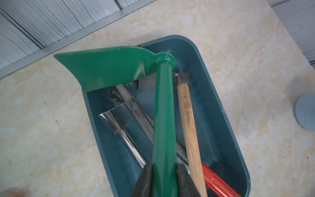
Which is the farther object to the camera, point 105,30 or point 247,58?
point 247,58

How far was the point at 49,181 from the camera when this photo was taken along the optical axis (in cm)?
24.4

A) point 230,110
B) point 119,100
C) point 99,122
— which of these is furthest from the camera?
point 230,110

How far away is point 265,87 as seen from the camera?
1.035 ft

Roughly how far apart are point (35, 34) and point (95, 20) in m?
0.141

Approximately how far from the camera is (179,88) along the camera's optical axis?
23.7 centimetres

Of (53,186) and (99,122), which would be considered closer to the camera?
(99,122)

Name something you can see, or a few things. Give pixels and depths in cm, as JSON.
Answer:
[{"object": "table", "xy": [42, 127], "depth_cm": 25.7}, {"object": "small hoe", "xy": [110, 68], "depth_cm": 14.9}, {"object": "storage box", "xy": [215, 95], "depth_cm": 22.3}]

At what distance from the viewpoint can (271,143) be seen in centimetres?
29.6

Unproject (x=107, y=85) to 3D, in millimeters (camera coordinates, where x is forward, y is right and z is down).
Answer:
(171, -83, -27)

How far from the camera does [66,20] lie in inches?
11.02

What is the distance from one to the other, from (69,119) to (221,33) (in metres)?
0.467

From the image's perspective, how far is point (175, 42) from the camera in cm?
24.0

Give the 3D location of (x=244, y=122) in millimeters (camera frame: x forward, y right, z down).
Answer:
(298, 227, 46)

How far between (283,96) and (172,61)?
372 mm

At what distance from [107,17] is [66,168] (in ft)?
1.250

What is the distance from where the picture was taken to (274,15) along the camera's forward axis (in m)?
0.353

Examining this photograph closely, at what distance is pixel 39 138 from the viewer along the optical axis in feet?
0.832
